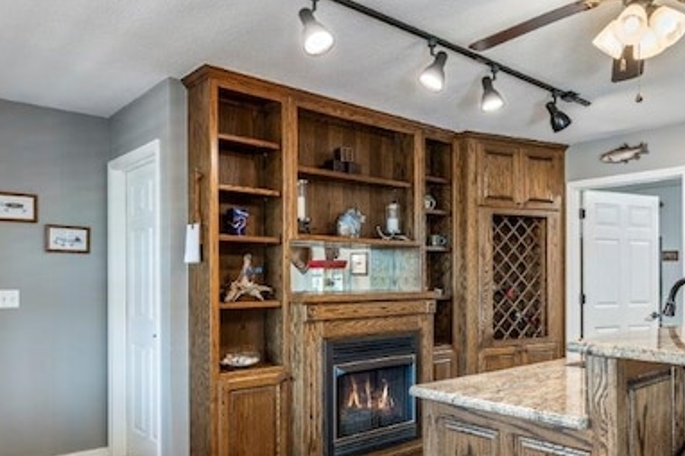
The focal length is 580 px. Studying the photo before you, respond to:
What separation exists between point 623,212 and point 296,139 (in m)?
3.04

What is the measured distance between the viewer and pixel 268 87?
140 inches

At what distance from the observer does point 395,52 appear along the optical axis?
3.04 metres

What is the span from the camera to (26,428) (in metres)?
3.82

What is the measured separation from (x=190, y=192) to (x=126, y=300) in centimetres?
112

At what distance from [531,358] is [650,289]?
4.61ft

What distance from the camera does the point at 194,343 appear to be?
3358mm

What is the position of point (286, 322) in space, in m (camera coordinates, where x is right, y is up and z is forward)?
(-0.34, -0.59, 3.53)

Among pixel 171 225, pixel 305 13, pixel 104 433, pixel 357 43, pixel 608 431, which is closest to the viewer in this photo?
pixel 608 431

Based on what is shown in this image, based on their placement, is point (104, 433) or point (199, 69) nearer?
point (199, 69)

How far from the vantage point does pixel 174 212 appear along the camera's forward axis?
349 cm

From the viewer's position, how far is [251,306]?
11.2ft

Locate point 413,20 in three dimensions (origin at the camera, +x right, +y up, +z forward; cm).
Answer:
(32, 92, 266)

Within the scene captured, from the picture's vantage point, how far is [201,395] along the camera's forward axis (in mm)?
3287

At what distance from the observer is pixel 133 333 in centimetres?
398

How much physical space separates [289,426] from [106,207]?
6.74 ft

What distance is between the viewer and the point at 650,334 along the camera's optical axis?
165cm

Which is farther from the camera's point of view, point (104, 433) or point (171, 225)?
point (104, 433)

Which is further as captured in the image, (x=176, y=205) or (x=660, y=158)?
(x=660, y=158)

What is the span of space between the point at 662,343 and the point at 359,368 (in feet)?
7.94

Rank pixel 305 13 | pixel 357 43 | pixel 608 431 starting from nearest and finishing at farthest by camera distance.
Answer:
pixel 608 431 < pixel 305 13 < pixel 357 43

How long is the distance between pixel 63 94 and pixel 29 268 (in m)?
1.15

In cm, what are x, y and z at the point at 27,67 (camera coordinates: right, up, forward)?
(-170, 86, 335)
